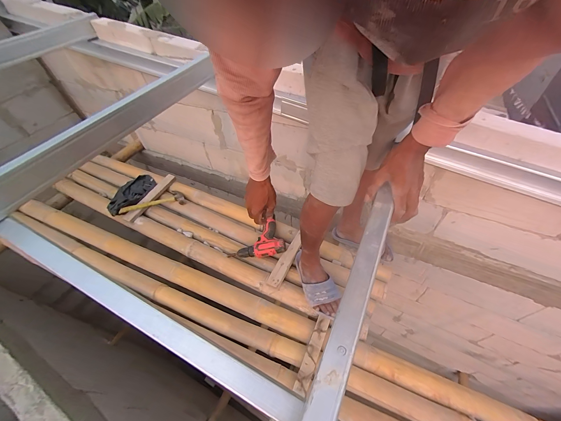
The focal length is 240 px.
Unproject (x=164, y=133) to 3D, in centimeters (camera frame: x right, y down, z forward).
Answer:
(-64.5, -42.6, 133.2)

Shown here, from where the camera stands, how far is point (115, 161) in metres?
1.38

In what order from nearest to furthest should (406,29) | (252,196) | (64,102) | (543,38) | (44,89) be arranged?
1. (406,29)
2. (543,38)
3. (252,196)
4. (44,89)
5. (64,102)

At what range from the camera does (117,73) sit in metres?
1.18

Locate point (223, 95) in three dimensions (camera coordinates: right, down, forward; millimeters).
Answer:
(-94, -188, 394)

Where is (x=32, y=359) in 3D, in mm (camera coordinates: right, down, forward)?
(-963, 580, 931)

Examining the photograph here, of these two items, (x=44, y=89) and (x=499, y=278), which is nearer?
(x=499, y=278)

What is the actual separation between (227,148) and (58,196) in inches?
36.47

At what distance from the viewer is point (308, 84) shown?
1.430ft

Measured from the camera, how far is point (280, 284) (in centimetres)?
82.8

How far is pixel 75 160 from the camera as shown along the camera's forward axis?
1.879 ft

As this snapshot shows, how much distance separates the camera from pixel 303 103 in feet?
2.76

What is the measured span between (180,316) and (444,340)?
1.54 metres

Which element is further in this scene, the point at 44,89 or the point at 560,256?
the point at 44,89

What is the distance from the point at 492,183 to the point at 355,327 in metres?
0.72

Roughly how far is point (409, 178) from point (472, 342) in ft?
4.70

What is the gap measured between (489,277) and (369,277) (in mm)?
953

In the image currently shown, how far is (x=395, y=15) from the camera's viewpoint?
21.3cm

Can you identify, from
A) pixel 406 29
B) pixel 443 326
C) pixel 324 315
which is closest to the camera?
pixel 406 29

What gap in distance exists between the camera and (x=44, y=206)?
1.08 meters

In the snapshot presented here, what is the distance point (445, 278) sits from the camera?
109.3cm

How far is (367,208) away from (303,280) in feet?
1.24

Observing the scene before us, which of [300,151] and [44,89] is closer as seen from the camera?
[300,151]
